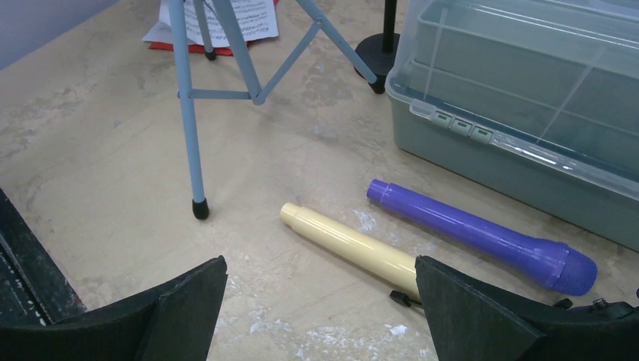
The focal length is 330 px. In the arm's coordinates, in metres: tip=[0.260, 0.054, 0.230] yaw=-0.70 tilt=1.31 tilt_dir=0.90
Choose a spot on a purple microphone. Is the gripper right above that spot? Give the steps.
Purple microphone: pixel (560, 268)
Where the gripper would land: (345, 336)
Gap right in the picture ≈ 0.205 m
Gap up in the picture ≈ 0.044 m
Picture right, in the arm's axes = (cos(yaw), sin(yaw)) = (cos(-0.70), sin(-0.70)) = (0.765, -0.644)
Picture up, in the arm's axes = (-sin(yaw), cos(yaw)) = (0.644, 0.765)
Move = gap right * picture right + gap up * picture up = 0.205 * (0.765, -0.644) + 0.044 * (0.644, 0.765) = (0.185, -0.098) m
New position = tip + move = (0.260, 0.054) + (0.185, -0.098) = (0.445, -0.044) m
Distance to move = sqrt(0.185^2 + (-0.098)^2) = 0.209 m
Lined up (within 0.02 m)? 0.209 >= 0.02, so no
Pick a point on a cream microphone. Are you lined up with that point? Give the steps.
Cream microphone: pixel (384, 261)
Where the gripper would land: (345, 336)
Gap right in the picture ≈ 0.045 m
Gap up in the picture ≈ 0.064 m
Picture right, in the arm's axes = (cos(yaw), sin(yaw)) = (cos(-0.70), sin(-0.70)) = (0.765, -0.644)
Picture up, in the arm's axes = (-sin(yaw), cos(yaw)) = (0.644, 0.765)
Move = gap right * picture right + gap up * picture up = 0.045 * (0.765, -0.644) + 0.064 * (0.644, 0.765) = (0.076, 0.020) m
New position = tip + move = (0.260, 0.054) + (0.076, 0.020) = (0.336, 0.074) m
Distance to move = sqrt(0.076^2 + 0.020^2) = 0.079 m
Lined up (within 0.02 m)? 0.079 >= 0.02, so no
